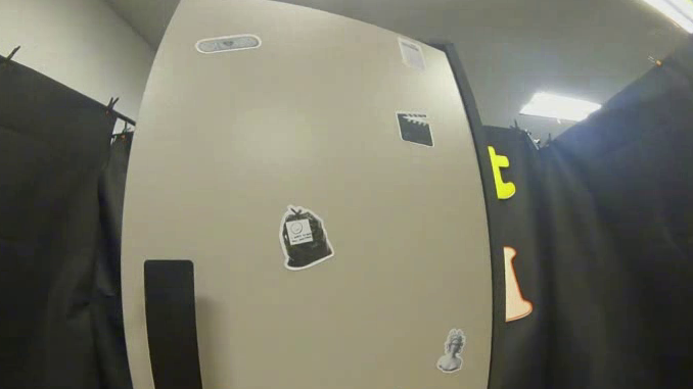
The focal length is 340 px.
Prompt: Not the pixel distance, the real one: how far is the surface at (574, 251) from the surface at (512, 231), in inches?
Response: 11 in.

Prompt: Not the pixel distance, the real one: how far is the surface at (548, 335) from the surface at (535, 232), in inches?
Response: 18 in.

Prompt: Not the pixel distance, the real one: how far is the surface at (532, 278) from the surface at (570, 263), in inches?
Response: 7 in.

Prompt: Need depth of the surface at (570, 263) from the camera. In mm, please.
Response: 976 mm.

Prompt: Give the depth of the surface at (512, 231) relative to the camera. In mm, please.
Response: 1154 mm.

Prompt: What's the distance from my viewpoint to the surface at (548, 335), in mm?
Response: 911 mm.

